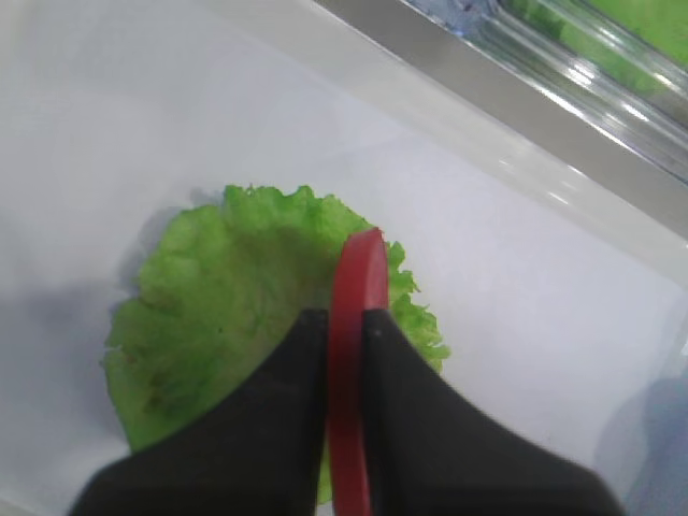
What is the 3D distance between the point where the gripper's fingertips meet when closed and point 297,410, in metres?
0.048

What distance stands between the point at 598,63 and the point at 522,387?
0.133m

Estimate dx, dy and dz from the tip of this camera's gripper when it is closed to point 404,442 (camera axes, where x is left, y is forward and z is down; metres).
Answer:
(-0.008, -0.057, 0.000)

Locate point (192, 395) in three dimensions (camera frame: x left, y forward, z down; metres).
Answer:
(0.054, 0.185, 0.054)

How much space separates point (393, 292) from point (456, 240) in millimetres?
48

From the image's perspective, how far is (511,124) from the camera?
22.7 cm

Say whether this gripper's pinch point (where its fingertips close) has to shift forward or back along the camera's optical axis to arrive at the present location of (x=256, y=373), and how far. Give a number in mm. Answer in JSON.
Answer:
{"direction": "back", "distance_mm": 35}

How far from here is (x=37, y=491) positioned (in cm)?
19.3

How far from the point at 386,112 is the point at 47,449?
0.183m

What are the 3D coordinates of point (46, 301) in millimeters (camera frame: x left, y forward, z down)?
(110, 194, 22)

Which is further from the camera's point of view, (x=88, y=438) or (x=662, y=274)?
(x=662, y=274)

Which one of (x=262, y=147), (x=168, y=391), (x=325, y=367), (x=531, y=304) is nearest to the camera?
(x=325, y=367)

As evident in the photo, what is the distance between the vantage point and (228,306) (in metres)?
0.186

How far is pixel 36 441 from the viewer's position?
0.193m

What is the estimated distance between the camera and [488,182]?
0.744ft

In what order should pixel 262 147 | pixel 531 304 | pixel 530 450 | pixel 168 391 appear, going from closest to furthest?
pixel 530 450
pixel 168 391
pixel 262 147
pixel 531 304

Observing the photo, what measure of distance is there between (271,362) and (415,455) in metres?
0.037

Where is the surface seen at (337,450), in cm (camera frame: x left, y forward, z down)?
(0.2, 11.1, 4.4)

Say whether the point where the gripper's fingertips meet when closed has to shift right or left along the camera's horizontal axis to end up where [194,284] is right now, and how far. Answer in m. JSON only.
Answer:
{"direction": "left", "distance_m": 0.053}

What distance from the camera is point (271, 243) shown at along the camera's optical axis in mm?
187

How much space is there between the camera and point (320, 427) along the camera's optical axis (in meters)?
0.100

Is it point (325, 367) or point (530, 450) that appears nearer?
point (530, 450)

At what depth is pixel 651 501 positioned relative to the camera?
23.2 centimetres

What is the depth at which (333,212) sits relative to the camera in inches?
7.37

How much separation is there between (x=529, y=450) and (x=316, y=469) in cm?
4.6
